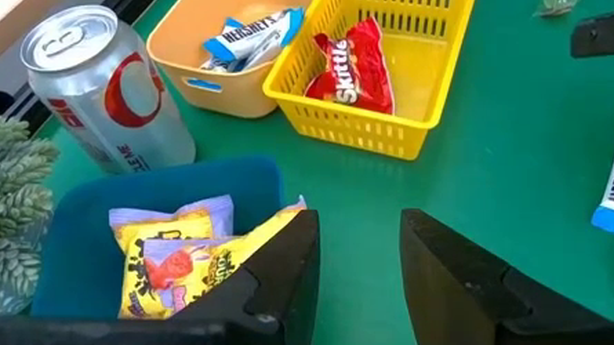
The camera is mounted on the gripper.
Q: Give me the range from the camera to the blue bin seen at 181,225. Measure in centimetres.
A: Estimated at 26.1 centimetres.
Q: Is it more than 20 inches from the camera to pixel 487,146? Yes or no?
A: no
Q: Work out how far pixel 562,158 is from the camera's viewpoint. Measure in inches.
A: It's roughly 11.7 inches from the lens.
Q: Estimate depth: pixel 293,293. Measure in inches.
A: It's about 2.6 inches away.
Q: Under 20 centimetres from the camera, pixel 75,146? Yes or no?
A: no
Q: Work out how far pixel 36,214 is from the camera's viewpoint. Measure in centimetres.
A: Pixel 36,214 sits about 23.1 centimetres away.
